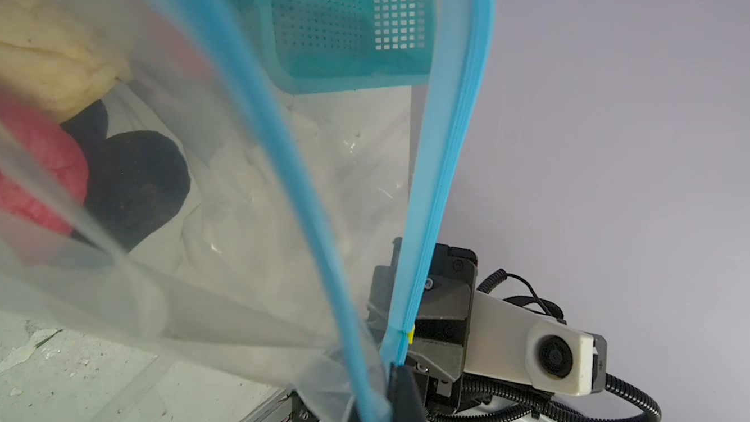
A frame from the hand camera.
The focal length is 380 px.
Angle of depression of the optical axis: 29 deg
